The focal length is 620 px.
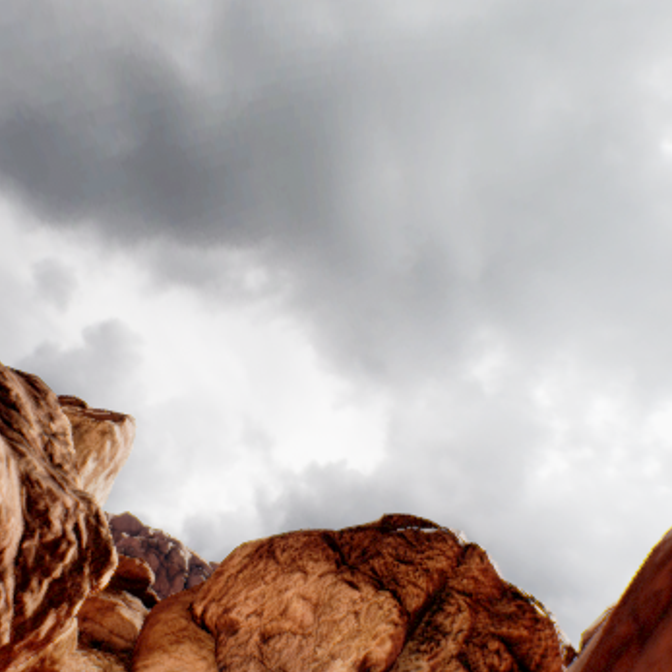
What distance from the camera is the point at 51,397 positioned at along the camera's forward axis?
85.9 ft

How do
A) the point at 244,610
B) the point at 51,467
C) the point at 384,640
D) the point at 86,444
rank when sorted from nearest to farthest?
the point at 51,467 → the point at 384,640 → the point at 244,610 → the point at 86,444

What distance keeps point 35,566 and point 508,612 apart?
24.7 metres

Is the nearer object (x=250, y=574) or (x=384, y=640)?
(x=384, y=640)

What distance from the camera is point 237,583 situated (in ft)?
122

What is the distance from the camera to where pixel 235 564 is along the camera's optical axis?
3868 centimetres

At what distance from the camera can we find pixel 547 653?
1242 inches

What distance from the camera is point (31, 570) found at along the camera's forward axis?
19150mm

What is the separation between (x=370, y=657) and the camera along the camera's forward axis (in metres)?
30.6

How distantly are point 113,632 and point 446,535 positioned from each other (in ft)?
78.0

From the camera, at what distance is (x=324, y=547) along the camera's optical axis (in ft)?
126

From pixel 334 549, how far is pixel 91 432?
17251mm

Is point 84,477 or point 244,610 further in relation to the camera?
point 84,477

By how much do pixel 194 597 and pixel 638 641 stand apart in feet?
135

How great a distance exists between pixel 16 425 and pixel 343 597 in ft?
66.7

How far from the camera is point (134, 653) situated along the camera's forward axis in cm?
3706

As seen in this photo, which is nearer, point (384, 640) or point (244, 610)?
point (384, 640)

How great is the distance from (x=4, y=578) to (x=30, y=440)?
567 centimetres

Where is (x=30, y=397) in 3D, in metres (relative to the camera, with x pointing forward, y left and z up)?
(24.45, 12.77, -2.64)

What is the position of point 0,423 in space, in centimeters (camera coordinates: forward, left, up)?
(2130, 1227, -323)

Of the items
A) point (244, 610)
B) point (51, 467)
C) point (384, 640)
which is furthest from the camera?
point (244, 610)

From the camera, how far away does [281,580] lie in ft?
118

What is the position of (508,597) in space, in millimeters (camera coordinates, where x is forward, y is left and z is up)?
(34108, -9270, -14520)
